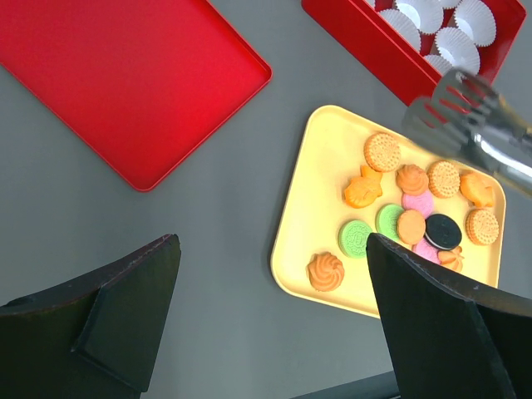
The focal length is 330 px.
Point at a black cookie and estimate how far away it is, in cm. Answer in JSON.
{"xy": [442, 233], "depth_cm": 39.0}
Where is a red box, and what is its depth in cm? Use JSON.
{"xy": [352, 21], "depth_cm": 36.7}
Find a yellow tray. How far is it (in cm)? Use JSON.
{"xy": [331, 154], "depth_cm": 38.1}
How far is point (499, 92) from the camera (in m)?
0.489
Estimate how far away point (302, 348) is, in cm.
34.0
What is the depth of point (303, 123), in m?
0.378
